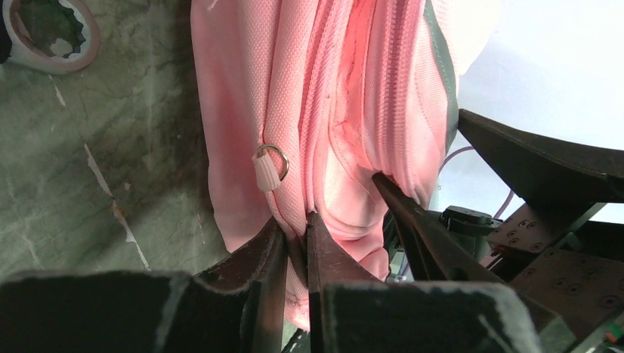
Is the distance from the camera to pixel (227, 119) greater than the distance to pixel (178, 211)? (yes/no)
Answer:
No.
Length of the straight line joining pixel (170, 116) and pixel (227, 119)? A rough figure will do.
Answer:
About 5 centimeters.
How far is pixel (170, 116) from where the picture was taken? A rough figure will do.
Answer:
About 17 centimeters.
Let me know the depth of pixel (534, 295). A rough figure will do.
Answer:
About 14 centimeters.
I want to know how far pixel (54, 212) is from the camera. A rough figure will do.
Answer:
About 13 centimeters.
